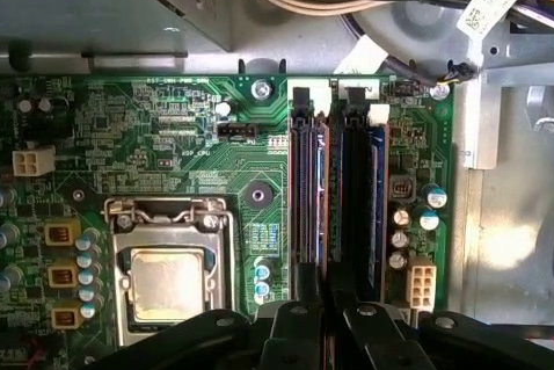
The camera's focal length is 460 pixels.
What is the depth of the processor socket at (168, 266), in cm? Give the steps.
Physical size: about 4.9 cm
Edge pixels: (115, 272), (233, 260)
Apparent size = sqrt((233 - 115)^2 + (272 - 260)^2) = 119 px
Depth = focal length * physical size / apparent size = 460 * 4.9 / 119 = 18.9 cm
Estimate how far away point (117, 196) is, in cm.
19.0
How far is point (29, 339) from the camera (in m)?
0.198
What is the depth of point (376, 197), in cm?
16.6
